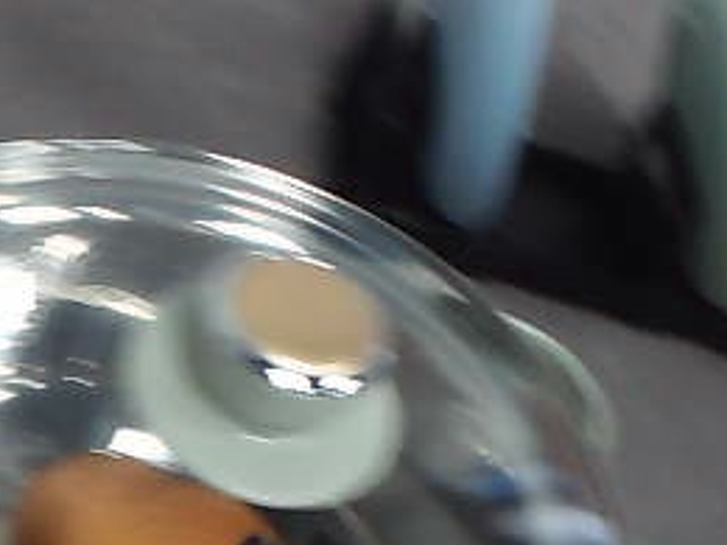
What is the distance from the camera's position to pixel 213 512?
1.190 feet

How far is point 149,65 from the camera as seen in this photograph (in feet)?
2.292

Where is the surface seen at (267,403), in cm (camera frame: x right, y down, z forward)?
(-2.3, 3.1, 29.5)

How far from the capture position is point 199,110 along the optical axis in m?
0.688

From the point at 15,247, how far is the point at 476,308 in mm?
151

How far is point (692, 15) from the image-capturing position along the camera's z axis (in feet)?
2.151

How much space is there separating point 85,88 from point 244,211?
275 mm

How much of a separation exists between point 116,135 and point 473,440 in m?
0.305

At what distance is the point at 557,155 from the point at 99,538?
463 mm

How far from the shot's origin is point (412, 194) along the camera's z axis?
653 mm

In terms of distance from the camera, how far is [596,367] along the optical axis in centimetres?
66.0

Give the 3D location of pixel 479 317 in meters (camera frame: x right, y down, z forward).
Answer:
(0.038, 0.015, 0.422)

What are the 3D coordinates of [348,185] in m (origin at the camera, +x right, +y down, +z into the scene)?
(-0.008, -0.045, 0.658)

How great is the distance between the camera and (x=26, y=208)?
387 mm

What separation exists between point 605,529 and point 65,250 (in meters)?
0.188

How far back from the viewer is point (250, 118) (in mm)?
699

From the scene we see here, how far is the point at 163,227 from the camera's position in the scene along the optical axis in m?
0.417

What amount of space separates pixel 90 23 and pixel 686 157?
1.095ft
